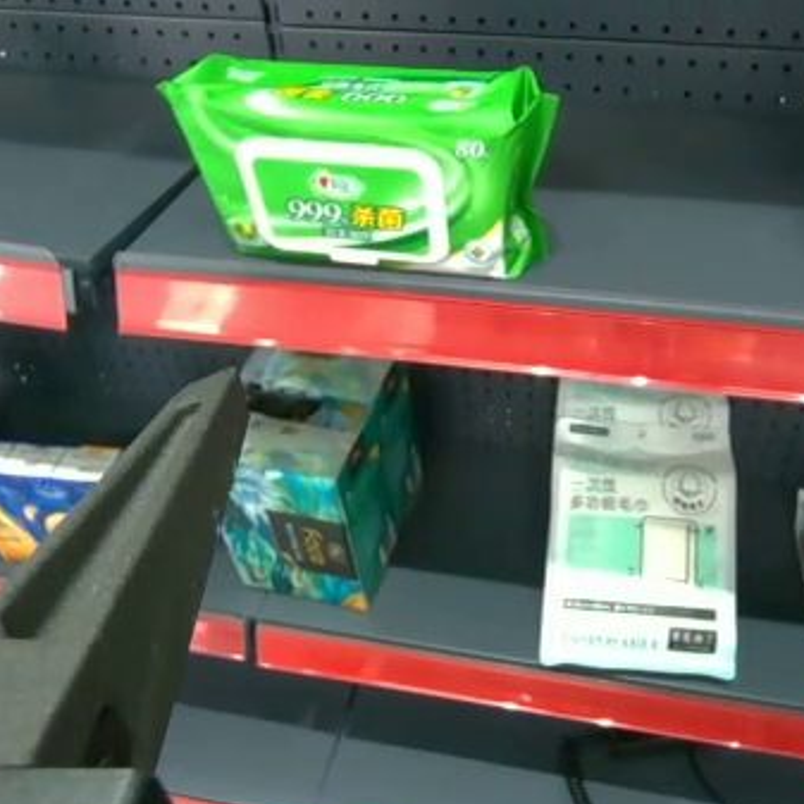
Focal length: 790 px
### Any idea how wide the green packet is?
0.102 m

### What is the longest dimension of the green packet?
0.177 m

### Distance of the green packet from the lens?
0.392 m

